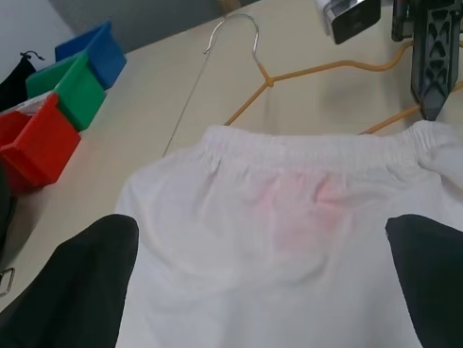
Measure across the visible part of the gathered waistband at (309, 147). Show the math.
True span ~ 20.1 cm
Edge pixels: (206, 150), (445, 145)
Apparent span = sqrt((445 - 206)**2 + (150 - 145)**2) = 239 px
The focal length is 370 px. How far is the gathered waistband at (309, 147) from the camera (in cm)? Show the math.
Distance from the camera = focal length * true span / apparent span = 370 * 20.1 / 239 = 31.1 cm
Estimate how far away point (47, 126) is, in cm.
50.9
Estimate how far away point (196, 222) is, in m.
0.309
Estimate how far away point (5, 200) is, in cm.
40.4
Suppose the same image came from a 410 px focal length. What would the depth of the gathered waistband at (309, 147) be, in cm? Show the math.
Distance from the camera = focal length * true span / apparent span = 410 * 20.1 / 239 = 34.5 cm
